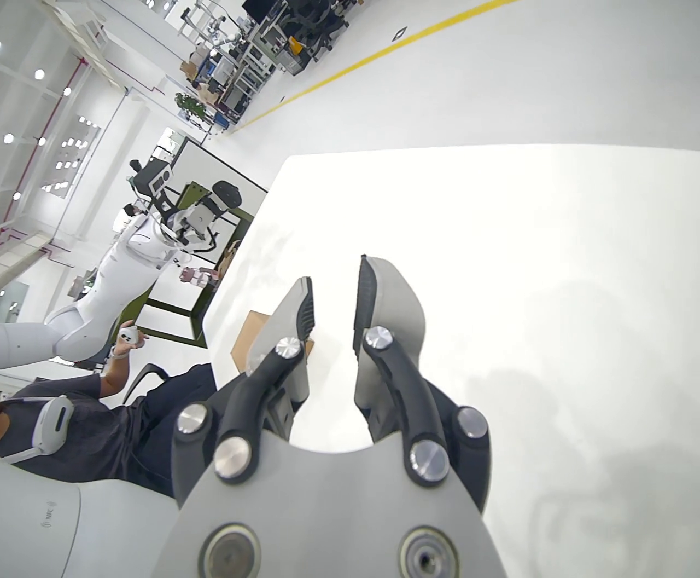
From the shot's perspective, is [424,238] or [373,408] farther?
[424,238]

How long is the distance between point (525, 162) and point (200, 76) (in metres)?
5.960

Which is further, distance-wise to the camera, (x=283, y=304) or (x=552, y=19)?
(x=552, y=19)

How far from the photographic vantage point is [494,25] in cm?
129.2

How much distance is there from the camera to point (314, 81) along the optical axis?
295.7 centimetres

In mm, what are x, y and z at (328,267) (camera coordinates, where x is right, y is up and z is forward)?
(-28, 13, 448)

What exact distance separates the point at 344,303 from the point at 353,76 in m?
2.611

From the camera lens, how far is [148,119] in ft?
17.294

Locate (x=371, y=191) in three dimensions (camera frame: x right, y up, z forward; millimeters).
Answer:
(44, 140, 438)

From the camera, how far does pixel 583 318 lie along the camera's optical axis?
7.26 inches

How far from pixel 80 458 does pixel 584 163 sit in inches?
49.26

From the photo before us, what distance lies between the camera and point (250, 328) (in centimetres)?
39.6

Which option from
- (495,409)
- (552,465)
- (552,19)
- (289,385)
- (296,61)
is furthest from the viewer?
(296,61)

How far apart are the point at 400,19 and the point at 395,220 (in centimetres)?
269.7

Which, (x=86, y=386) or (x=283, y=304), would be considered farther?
(x=86, y=386)

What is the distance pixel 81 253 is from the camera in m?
5.121

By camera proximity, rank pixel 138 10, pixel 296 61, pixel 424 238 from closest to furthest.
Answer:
pixel 424 238, pixel 296 61, pixel 138 10

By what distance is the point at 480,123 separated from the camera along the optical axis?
3.738 ft

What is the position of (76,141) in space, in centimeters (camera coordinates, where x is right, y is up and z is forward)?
(-572.5, 283.2, 505.9)

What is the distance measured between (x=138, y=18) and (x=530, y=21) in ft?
19.661

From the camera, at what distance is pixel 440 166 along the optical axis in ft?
1.129

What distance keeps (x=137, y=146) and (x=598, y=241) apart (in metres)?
7.416

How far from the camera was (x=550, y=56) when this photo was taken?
998mm
